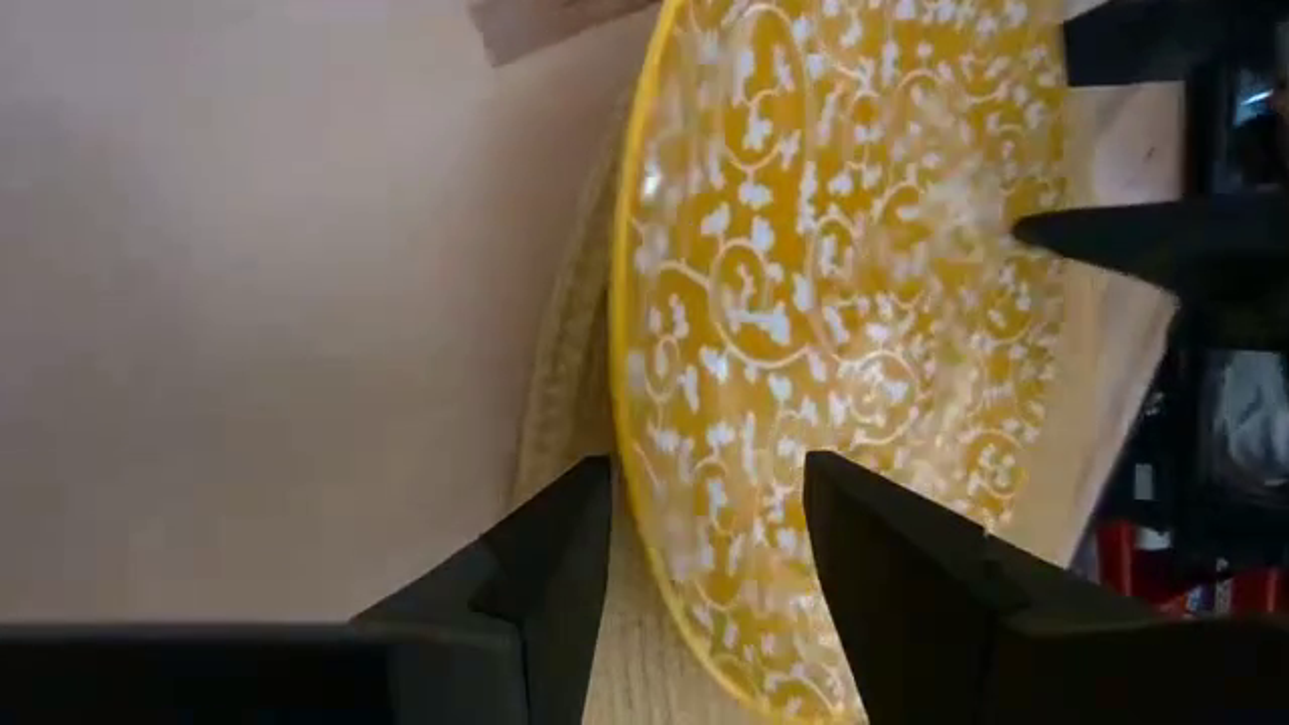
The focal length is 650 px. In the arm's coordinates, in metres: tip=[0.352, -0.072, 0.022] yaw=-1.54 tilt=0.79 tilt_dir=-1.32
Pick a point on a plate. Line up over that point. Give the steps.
Plate: at (834, 323)
Where the gripper would land: (641, 459)
Offset right in the image ~ 0.067 m
Offset up in the image ~ 0.020 m
Image right, in the arm's axes = (cos(yaw), sin(yaw)) = (cos(-1.54), sin(-1.54)) = (0.031, -1.000)
Image up, in the arm's axes = (-sin(yaw), cos(yaw)) = (1.000, 0.031)
Move = offset right * image right + offset up * image up = 0.067 * (0.031, -1.000) + 0.020 * (1.000, 0.031) = (0.022, -0.066) m
New position = tip + move = (0.352, -0.072) + (0.022, -0.066) = (0.374, -0.138) m
Length of the move = sqrt(0.022**2 + (-0.066)**2) = 0.070 m
Lined up before moving (within 0.02 m)? 0.070 >= 0.02, so no
